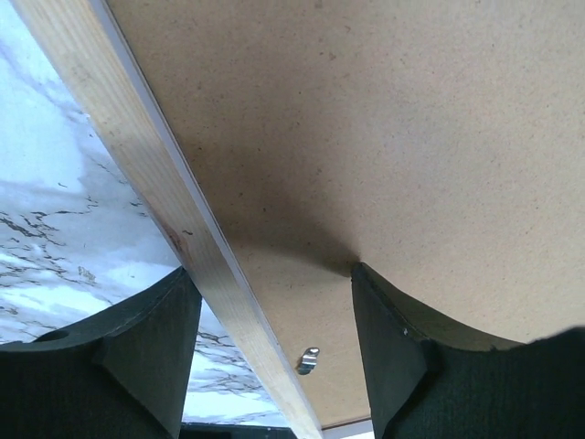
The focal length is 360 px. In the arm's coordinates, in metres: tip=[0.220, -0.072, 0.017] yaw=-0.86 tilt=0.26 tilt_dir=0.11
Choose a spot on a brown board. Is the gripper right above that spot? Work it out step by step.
Brown board: at (403, 137)
Where the gripper would land: (277, 260)
Error right in the picture ≈ 0.046 m
Error up in the picture ≈ 0.053 m
Picture right, in the arm's axes = (cos(yaw), sin(yaw)) = (cos(-0.86), sin(-0.86)) = (0.652, -0.758)
Picture up, in the arm's axes = (-sin(yaw), cos(yaw)) = (0.758, 0.652)
Move = error right * picture right + error up * picture up = 0.046 * (0.652, -0.758) + 0.053 * (0.758, 0.652) = (0.070, 0.000) m
New position = tip + move = (0.220, -0.072) + (0.070, 0.000) = (0.290, -0.072) m
Length of the move = sqrt(0.070^2 + 0.000^2) = 0.070 m
Lined up (within 0.02 m)? 0.070 >= 0.02, so no
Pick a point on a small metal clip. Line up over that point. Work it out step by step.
Small metal clip: at (307, 361)
Where the gripper would land: (277, 260)
Error right in the picture ≈ 0.015 m
Error up in the picture ≈ -0.088 m
Picture right, in the arm's axes = (cos(yaw), sin(yaw)) = (cos(-0.86), sin(-0.86)) = (0.652, -0.758)
Picture up, in the arm's axes = (-sin(yaw), cos(yaw)) = (0.758, 0.652)
Move = error right * picture right + error up * picture up = 0.015 * (0.652, -0.758) + (-0.088) * (0.758, 0.652) = (-0.057, -0.069) m
New position = tip + move = (0.220, -0.072) + (-0.057, -0.069) = (0.163, -0.141) m
Length of the move = sqrt((-0.057)^2 + (-0.069)^2) = 0.089 m
Lined up already (within 0.02 m)? 0.089 >= 0.02, so no
